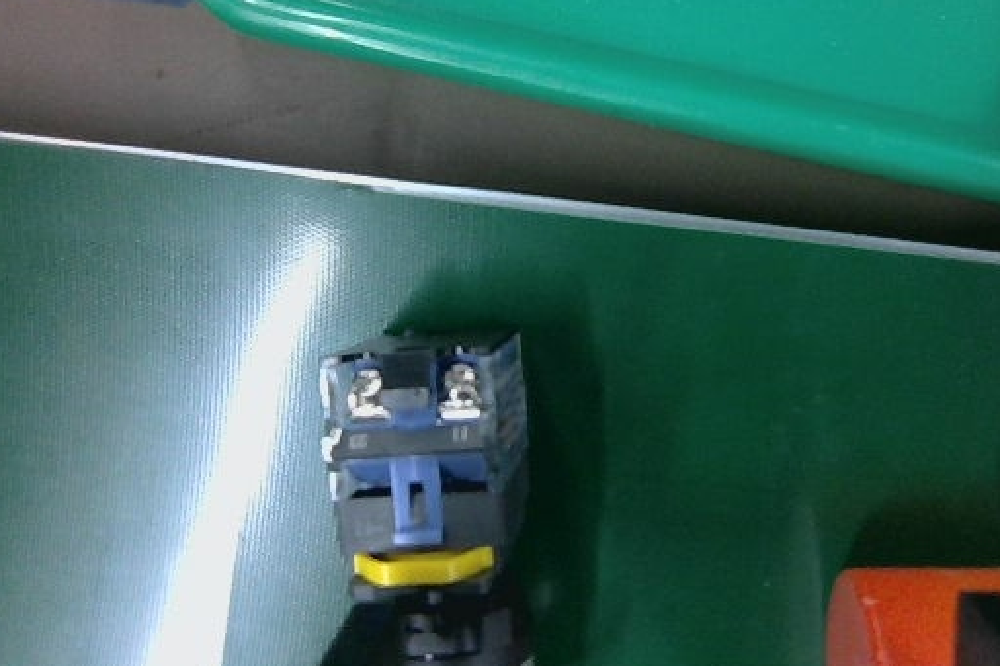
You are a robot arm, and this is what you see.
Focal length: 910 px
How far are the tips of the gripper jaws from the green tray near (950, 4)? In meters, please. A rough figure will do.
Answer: 0.17 meters
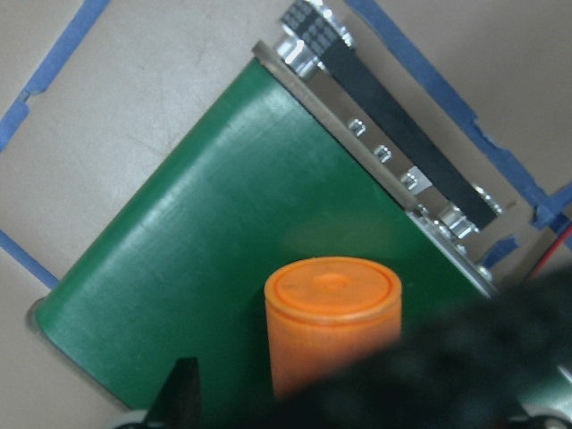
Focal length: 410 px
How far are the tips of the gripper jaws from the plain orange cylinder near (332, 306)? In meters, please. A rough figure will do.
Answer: 0.04 meters
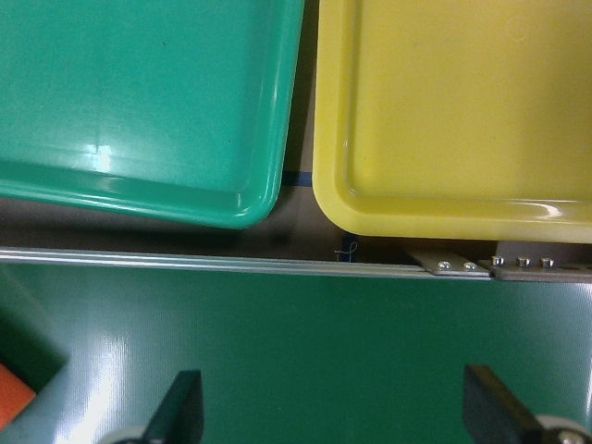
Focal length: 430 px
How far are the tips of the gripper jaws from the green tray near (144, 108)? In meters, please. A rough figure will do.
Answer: 0.21 meters
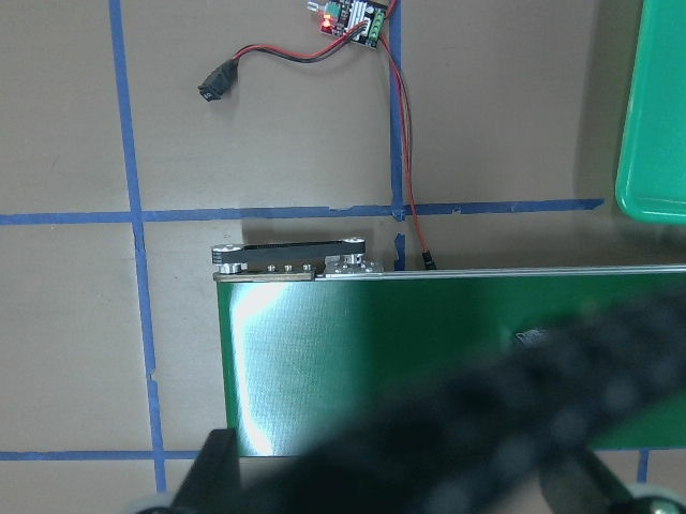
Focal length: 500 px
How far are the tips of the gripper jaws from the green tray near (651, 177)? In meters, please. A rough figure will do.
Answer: 0.40 meters
